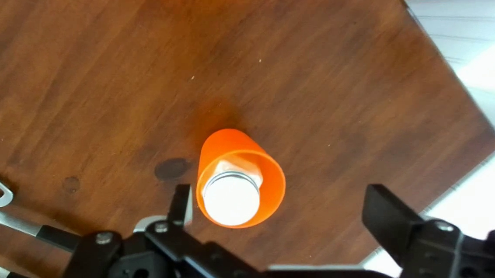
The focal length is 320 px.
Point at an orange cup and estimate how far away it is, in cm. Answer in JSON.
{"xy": [228, 142], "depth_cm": 28.3}
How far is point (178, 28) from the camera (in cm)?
29.0
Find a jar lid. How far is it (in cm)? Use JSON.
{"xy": [231, 191], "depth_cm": 24.4}
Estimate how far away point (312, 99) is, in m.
0.336
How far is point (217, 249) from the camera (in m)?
0.095
